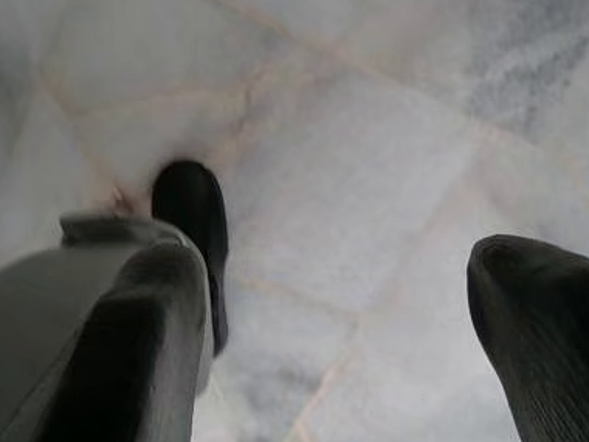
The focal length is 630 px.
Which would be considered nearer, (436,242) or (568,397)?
(568,397)

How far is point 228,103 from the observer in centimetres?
62.1

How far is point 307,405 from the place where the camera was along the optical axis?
2.175 feet

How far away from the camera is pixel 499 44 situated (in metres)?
0.631

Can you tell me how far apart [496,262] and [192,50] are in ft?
1.847

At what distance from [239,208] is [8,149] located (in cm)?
23.8

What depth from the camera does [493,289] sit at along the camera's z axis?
9.3cm

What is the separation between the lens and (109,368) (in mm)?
64

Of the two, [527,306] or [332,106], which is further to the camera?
[332,106]

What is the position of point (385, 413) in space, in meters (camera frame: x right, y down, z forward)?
(0.096, 0.204, 0.668)

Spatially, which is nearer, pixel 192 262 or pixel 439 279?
pixel 192 262

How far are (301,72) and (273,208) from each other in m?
0.138

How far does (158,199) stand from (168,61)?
0.136 meters

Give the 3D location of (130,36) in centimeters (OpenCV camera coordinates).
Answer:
(-16.0, -18.1, 60.9)

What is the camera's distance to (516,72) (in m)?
0.635

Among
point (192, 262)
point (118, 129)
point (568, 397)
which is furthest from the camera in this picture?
point (118, 129)

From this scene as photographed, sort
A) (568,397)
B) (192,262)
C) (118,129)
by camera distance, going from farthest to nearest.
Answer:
(118,129) > (192,262) > (568,397)

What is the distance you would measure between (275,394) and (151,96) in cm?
33.1

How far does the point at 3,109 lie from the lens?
61.1 cm

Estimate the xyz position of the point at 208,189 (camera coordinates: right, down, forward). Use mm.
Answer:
(-86, -31, 622)

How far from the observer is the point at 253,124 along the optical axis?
62.5 centimetres

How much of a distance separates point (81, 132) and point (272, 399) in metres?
0.336

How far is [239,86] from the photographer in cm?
61.9
